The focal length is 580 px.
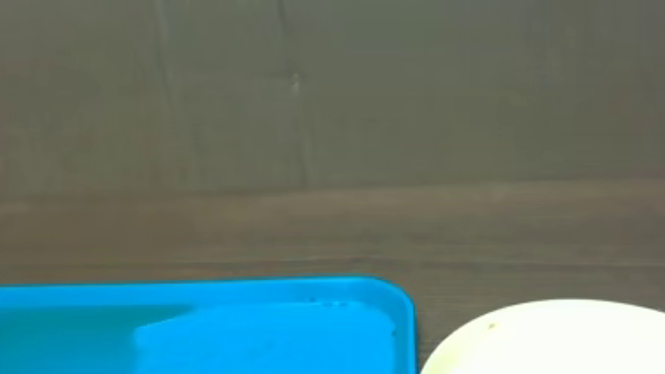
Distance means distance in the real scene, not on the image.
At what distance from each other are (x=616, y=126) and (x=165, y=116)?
0.48 m

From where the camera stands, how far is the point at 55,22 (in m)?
0.64

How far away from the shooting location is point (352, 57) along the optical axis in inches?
23.60

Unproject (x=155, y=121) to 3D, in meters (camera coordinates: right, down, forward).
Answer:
(-0.211, -0.078, 0.669)

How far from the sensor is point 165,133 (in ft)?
2.21

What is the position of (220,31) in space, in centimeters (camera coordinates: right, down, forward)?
(-12.1, -16.7, 61.4)

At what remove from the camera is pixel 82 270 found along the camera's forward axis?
545mm

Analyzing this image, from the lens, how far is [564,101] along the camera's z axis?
1.897 feet

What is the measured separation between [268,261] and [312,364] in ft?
0.51

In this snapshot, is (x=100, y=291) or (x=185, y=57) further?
(x=185, y=57)

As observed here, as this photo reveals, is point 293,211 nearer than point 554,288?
No

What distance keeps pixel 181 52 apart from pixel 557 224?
0.42m

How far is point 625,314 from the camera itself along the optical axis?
1.123 ft

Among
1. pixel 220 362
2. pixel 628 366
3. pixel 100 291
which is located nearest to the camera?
pixel 628 366

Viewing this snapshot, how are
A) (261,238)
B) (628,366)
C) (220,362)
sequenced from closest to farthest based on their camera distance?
(628,366)
(220,362)
(261,238)

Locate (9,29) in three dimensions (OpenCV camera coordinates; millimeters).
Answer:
(-385, -188, 657)

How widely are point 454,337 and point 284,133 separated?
363 millimetres

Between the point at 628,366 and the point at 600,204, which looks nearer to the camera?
the point at 628,366

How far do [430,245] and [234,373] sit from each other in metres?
0.21

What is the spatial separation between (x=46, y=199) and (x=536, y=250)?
1.987ft

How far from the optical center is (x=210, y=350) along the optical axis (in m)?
0.41

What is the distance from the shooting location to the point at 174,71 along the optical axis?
0.64 meters

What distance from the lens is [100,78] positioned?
66.1cm
